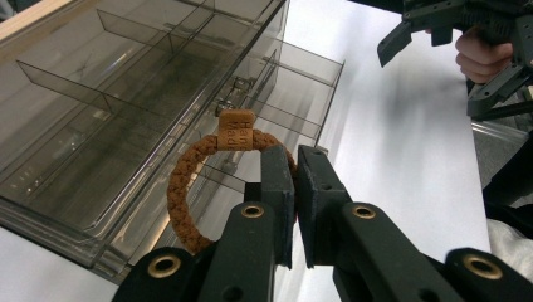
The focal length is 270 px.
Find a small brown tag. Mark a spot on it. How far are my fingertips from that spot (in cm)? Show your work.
Where the fingertips would meet: at (289, 169), depth ≈ 11.4 cm
Small brown tag: at (235, 120), depth ≈ 10.2 cm
Forward = object depth − fingertip depth = 10.2 − 11.4 = -1.2 cm
Right of the fingertips ≈ -2.1 cm
Down from the fingertips ≈ -1.9 cm
Distance = √(forward² + right² + down²) = √((-1.2)² + (-2.1)² + (-1.9)²) = 3.1 cm
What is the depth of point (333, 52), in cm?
36.1
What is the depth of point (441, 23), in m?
0.252
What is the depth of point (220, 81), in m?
0.162
